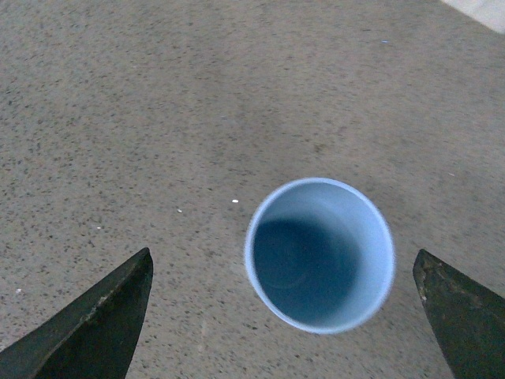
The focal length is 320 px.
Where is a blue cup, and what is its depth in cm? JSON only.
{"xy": [339, 253], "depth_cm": 21.3}
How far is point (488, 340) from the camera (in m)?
0.073
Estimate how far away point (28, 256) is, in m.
0.234
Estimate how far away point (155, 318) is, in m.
0.234
